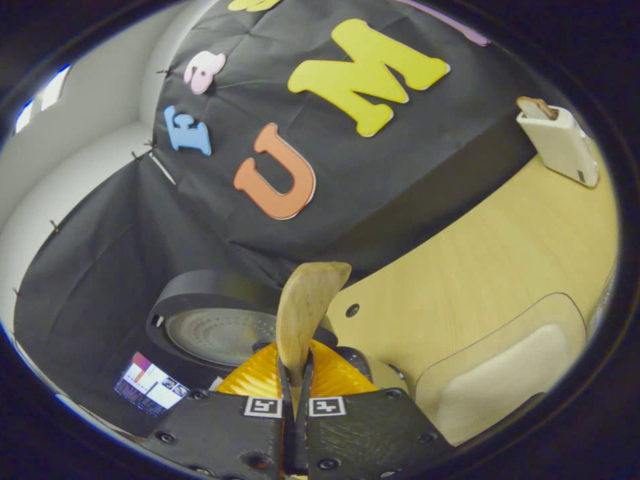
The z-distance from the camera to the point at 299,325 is 98 millimetres.
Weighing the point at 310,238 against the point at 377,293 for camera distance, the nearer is the point at 377,293.
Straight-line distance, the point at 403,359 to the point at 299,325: 384 millimetres.
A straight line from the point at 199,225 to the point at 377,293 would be 880 millimetres long.
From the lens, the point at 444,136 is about 411 millimetres away.
